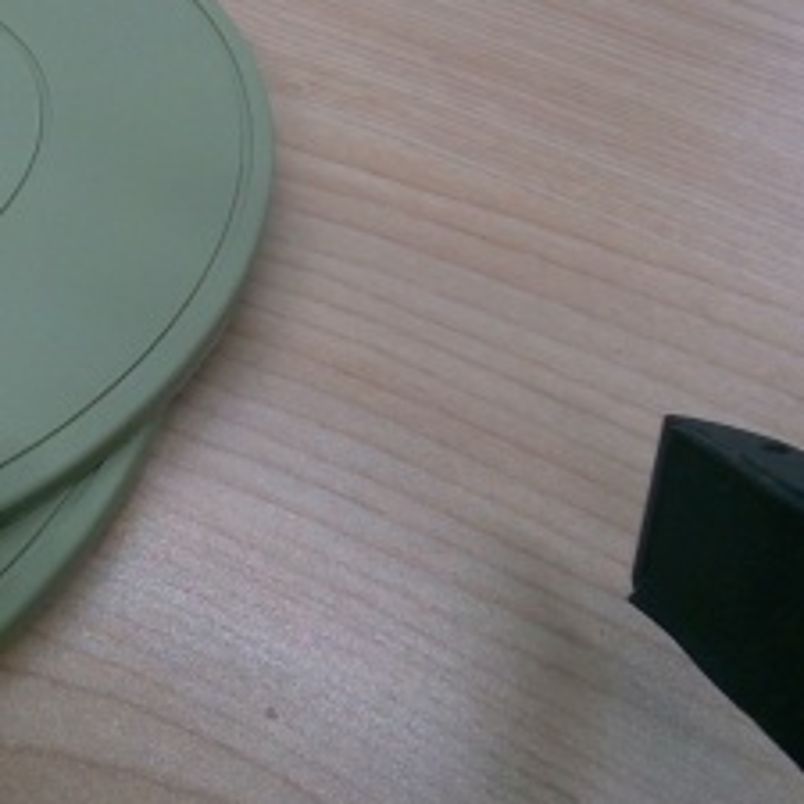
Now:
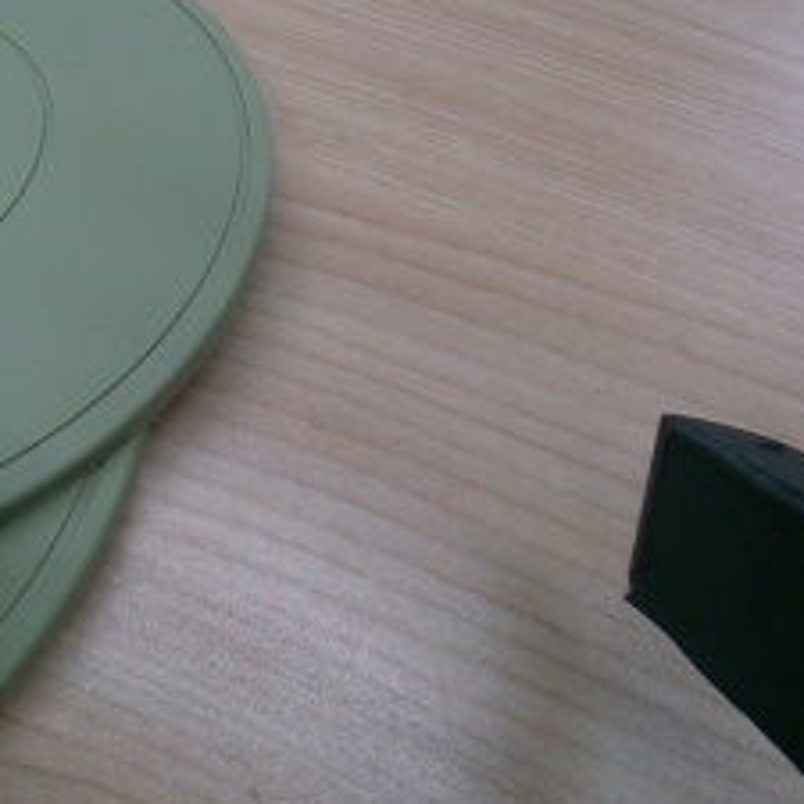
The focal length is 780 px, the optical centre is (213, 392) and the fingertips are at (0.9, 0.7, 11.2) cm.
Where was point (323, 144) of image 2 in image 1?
[354, 105]
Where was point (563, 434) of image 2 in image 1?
[583, 391]
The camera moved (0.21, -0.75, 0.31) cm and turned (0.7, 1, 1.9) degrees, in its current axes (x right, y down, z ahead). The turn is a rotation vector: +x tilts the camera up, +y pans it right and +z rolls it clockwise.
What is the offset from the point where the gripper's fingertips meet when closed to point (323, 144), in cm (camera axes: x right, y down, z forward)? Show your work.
In image 1: (354, 105)
Lens distortion: small
Without the rotation = (354, 105) rotated by (-0.7, -1, -1.9) degrees = (330, 112)
Shift in y = 112 - 144 = -32 px
Pixels from centre = 112 - 392 = -280 px
Depth = (focal length * move down - pixels from centre * move ahead) / shift = (780 * (-0.75) - (-280) * 0.31) / (-32) = (-585 - (-86.8)) / (-32) = -498.2 / (-32) = 15.6 cm
Right of the camera = (x - centre x) * depth / focal length = (323 - 213) * 15.6 / 780 = 2.2 cm
Down from the camera = (y - centre y) * depth / focal length = (144 - 392) * 15.6 / 780 = -5.0 cm
From the fingertips = (right, down, depth) - fingertips = (2.2, -5.0, 15.6) - (0.9, 0.7, 11.2) = (1.3, -5.7, 4.4) cm
Between the fingers? no
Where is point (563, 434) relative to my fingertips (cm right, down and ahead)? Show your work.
In image 1: (583, 391)
Lens distortion: small
Without the rotation = (583, 391) rotated by (-0.7, -1, -1.9) degrees = (566, 389)
Shift in y = 389 - 434 = -45 px
Pixels from centre = 389 - 392 = -3 px
Depth = (focal length * move down - pixels from centre * move ahead) / shift = (780 * (-0.75) - (-3) * 0.31) / (-45) = (-585 - (-0.93)) / (-45) = -584.07 / (-45) = 13.0 cm
Right of the camera = (x - centre x) * depth / focal length = (563 - 213) * 13.0 / 780 = 5.8 cm
Down from the camera = (y - centre y) * depth / focal length = (434 - 392) * 13.0 / 780 = 0.7 cm
From the fingertips = (right, down, depth) - fingertips = (5.8, 0.7, 13.0) - (0.9, 0.7, 11.2) = (4.9, 0.0, 1.8) cm
Between the fingers? no
